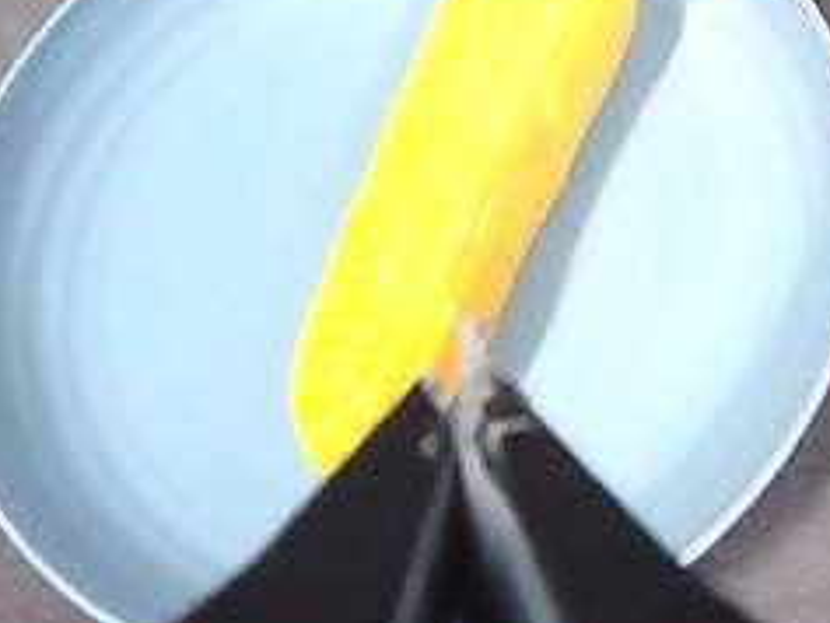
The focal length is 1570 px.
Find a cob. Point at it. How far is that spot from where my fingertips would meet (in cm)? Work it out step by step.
Where the fingertips would meet: pixel (460, 415), depth ≈ 13.4 cm
Cob: pixel (467, 180), depth ≈ 31.4 cm
Ahead = object depth - fingertip depth = 31.4 - 13.4 = 18.0 cm
Right of the fingertips ≈ 0.1 cm
Down from the fingertips ≈ -1.2 cm
Straight-line distance = sqrt(ahead^2 + right^2 + down^2) = sqrt(18.0^2 + 0.1^2 + (-1.2)^2) = 18.0 cm
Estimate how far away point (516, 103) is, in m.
0.32
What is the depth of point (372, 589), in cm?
9.2
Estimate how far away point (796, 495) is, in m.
0.31
